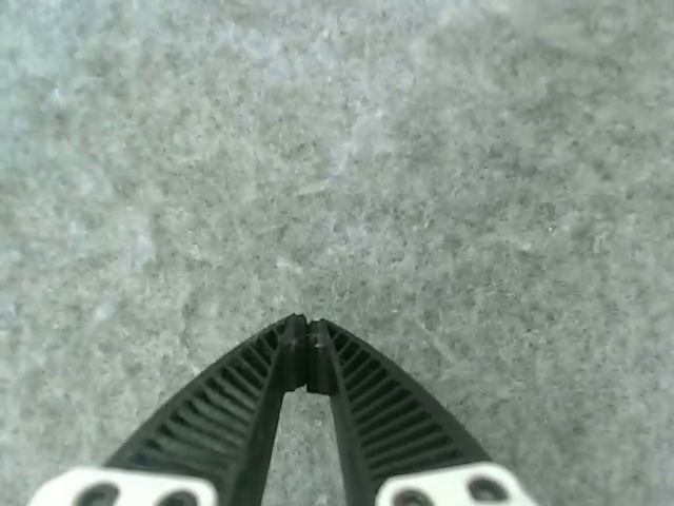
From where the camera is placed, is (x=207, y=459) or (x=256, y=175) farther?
(x=256, y=175)

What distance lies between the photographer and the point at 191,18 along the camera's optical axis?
0.475ft

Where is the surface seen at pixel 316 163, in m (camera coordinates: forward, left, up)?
(0.141, 0.009, 0.027)

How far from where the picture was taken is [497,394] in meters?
0.14

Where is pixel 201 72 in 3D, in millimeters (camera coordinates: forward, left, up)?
(143, 44, 55)

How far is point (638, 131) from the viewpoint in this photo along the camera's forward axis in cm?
14.4

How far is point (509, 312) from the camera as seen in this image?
13.7 cm

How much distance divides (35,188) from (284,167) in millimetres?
73

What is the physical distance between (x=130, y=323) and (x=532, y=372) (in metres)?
0.12

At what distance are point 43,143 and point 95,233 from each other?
0.103 ft

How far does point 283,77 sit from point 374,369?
91 millimetres

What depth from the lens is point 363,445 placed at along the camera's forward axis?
85 millimetres

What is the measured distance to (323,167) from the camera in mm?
141

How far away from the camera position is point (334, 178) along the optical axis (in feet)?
0.46

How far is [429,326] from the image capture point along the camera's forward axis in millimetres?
137

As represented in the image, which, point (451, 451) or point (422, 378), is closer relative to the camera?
point (451, 451)

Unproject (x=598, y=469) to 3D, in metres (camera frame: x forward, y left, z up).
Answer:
(0.133, -0.070, -0.060)

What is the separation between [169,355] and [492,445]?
3.72 inches

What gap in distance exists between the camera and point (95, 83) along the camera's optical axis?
0.467 feet

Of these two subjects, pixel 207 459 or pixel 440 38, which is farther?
pixel 440 38
